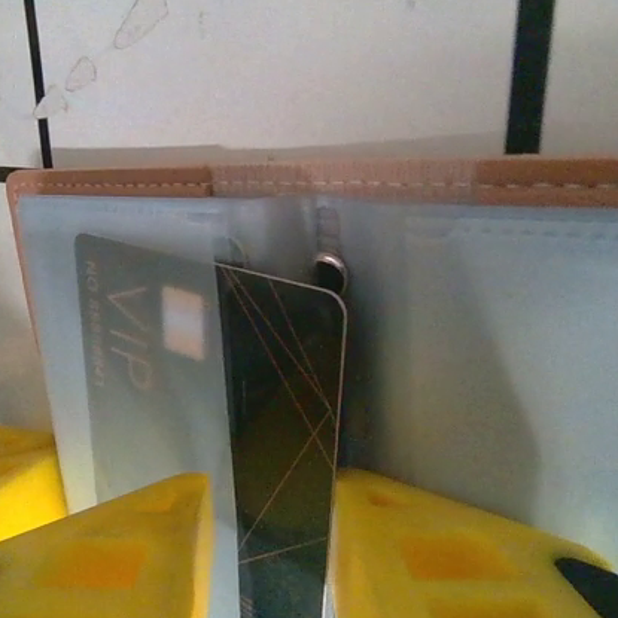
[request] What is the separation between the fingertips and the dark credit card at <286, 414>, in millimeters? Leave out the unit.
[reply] 18
